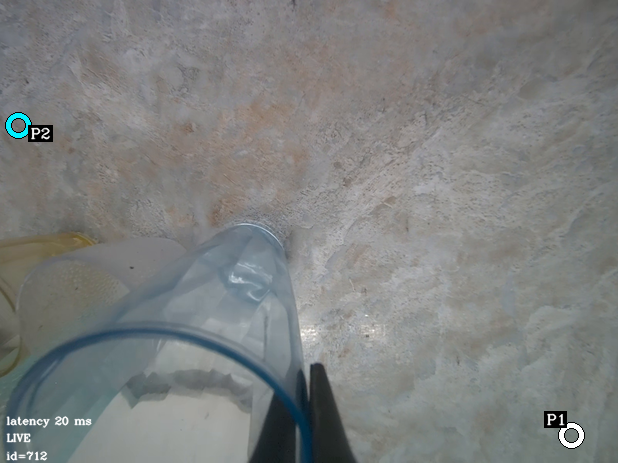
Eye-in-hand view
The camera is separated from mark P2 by 0.194 m.
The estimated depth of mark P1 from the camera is 0.236 m.
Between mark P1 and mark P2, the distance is 0.520 m.
